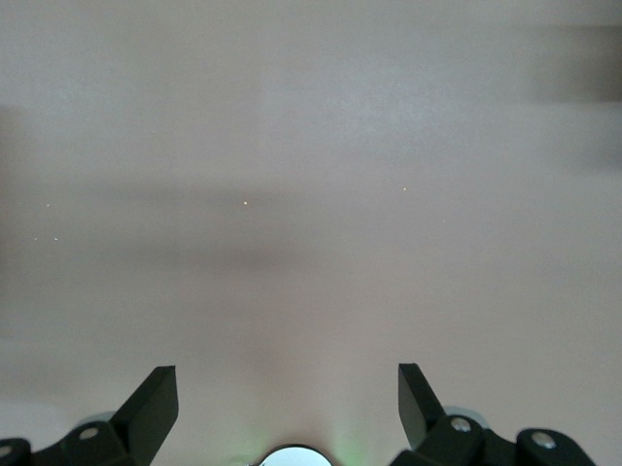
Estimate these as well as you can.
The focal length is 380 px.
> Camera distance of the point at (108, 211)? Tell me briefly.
Somewhere near 59.2 cm.
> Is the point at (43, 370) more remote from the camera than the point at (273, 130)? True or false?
true
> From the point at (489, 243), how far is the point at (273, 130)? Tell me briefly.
They're about 38.1 cm apart.
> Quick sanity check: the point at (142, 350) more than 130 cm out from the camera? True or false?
false
